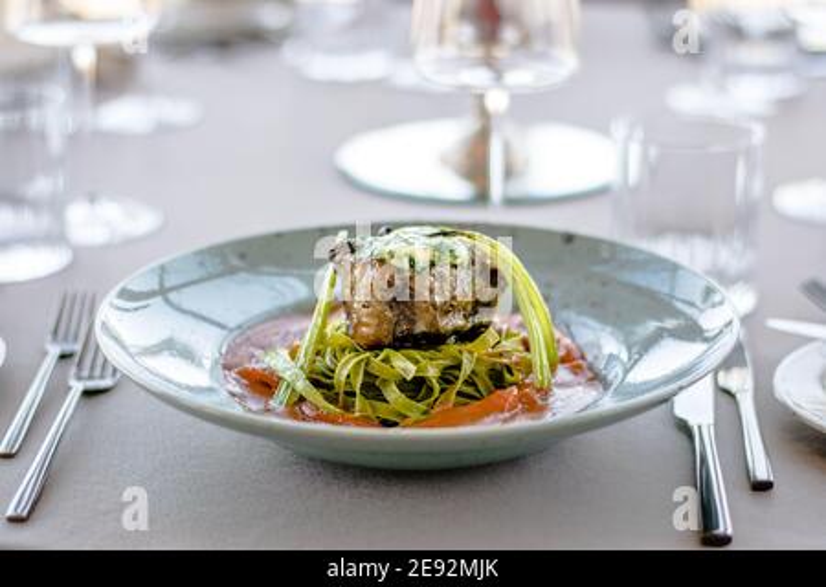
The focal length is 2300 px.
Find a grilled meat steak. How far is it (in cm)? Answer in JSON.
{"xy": [415, 287], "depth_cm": 96.0}
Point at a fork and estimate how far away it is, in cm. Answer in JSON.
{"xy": [79, 384], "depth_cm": 102.6}
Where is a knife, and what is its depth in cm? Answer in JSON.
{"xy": [705, 461], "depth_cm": 94.0}
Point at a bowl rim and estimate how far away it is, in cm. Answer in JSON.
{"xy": [408, 433], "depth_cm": 87.3}
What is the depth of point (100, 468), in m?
0.952
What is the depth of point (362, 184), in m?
1.358
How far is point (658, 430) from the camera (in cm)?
98.6
